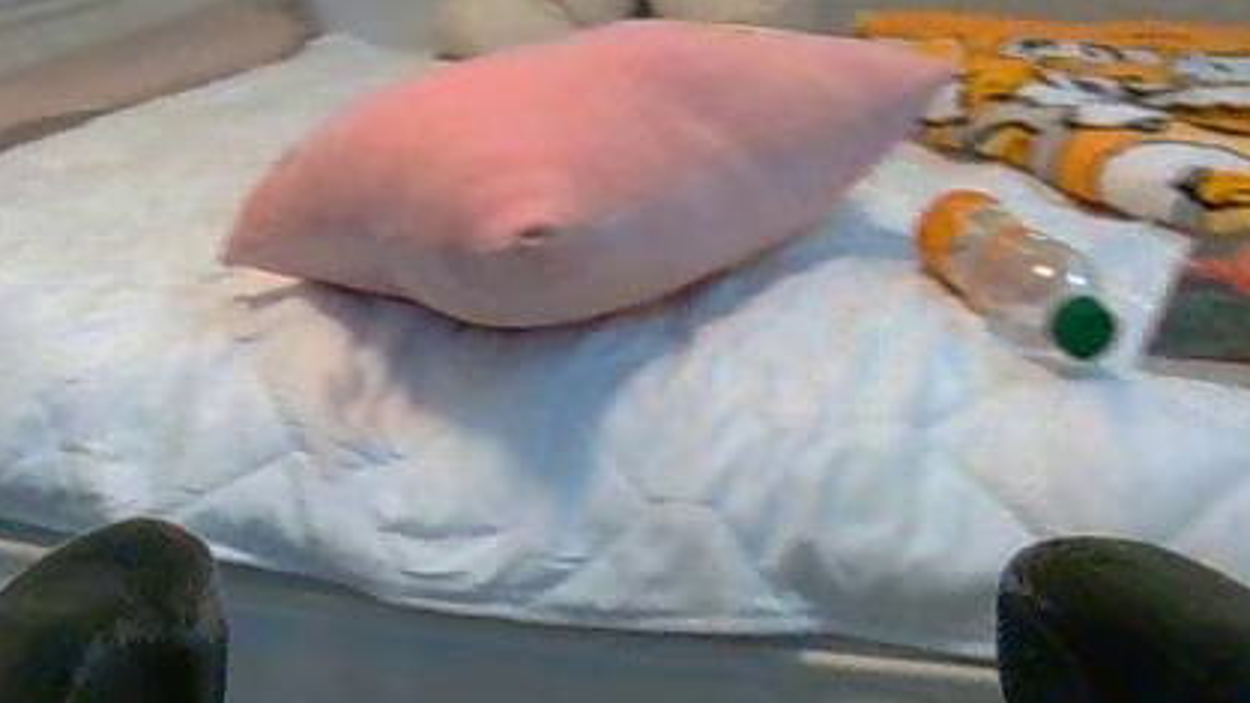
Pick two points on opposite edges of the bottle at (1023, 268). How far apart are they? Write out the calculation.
True size ≈ 5.3 cm
Opposite edges: (989, 323), (1043, 237)
Size in pixels = √((1043 - 989)² + (323 - 237)²) = 102 px
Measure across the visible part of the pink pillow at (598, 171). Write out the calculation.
True size ≈ 44.6 cm
Opposite edges: (229, 261), (938, 89)
Size in pixels = √((938 - 229)² + (261 - 89)²) = 730 px
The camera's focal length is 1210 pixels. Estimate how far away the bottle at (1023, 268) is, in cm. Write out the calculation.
Depth = focal length × true size / size in pixels = 1210 × 5.3 / 102 = 62.9 cm
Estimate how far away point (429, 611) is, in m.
0.572
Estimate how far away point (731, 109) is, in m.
0.648
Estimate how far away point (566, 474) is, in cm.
57.6
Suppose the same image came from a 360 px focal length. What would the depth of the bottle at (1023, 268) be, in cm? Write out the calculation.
Depth = focal length × true size / size in pixels = 360 × 5.3 / 102 = 18.7 cm
